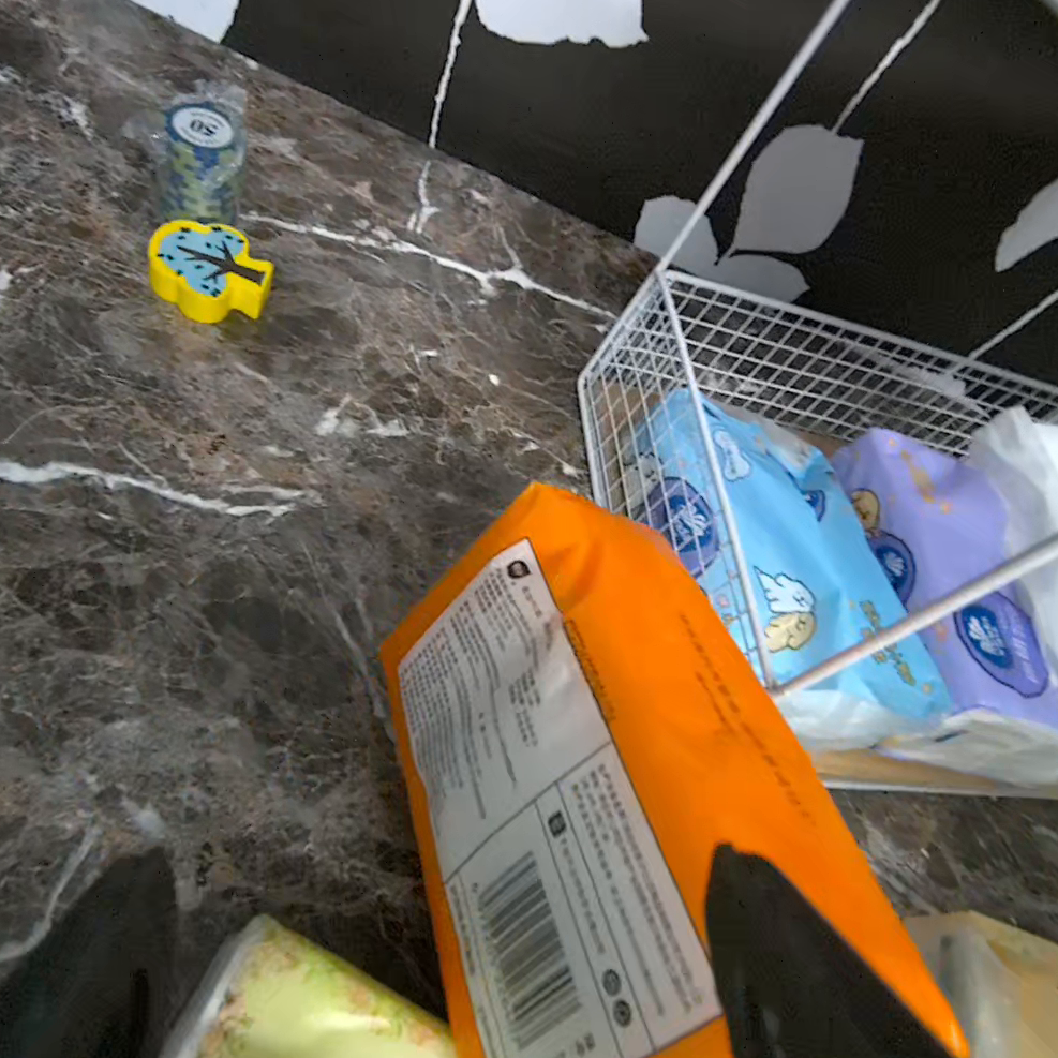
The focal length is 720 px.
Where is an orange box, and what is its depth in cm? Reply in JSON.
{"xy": [597, 749], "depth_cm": 18.6}
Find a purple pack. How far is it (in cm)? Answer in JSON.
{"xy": [926, 504], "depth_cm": 32.8}
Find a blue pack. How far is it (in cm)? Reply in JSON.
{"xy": [819, 584], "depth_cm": 29.2}
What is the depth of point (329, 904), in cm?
23.2
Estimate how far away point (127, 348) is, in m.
0.32
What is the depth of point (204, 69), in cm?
43.8
